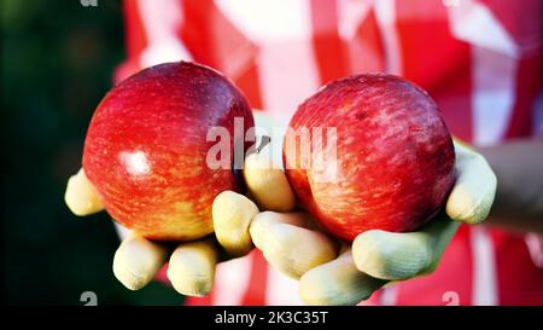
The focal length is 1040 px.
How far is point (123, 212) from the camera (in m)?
0.503
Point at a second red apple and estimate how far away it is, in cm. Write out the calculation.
Location: (372, 156)
Endpoints: (284, 146), (453, 165)
Size in pixels = √((453 - 284)² + (165 - 146)²) = 170 px
True size ≈ 7.9 cm
Depth = focal length · true size / size in pixels = 1040 · 7.9 / 170 = 48.3 cm
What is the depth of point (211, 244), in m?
0.508
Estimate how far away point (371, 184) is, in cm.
48.2
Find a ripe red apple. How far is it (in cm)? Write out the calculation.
Location: (163, 149)
Endpoints: (138, 231), (190, 63)
Size in pixels = √((190 - 138)² + (231 - 63)²) = 176 px
True size ≈ 8.4 cm
Depth = focal length · true size / size in pixels = 1040 · 8.4 / 176 = 49.6 cm
